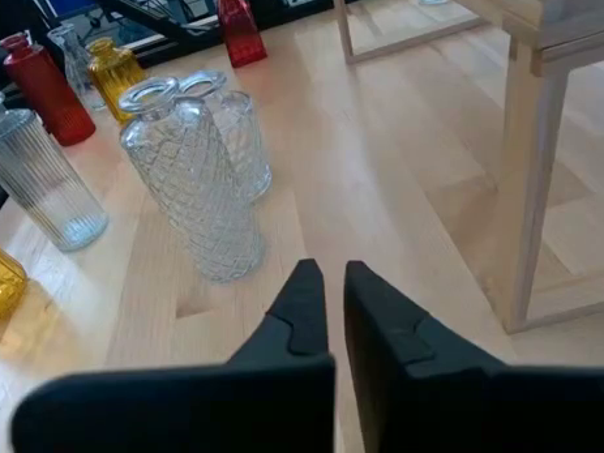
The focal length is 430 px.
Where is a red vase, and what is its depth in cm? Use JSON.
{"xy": [30, 68], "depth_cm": 49.1}
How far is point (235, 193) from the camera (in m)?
0.272
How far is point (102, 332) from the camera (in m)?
0.286
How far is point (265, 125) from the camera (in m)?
0.434
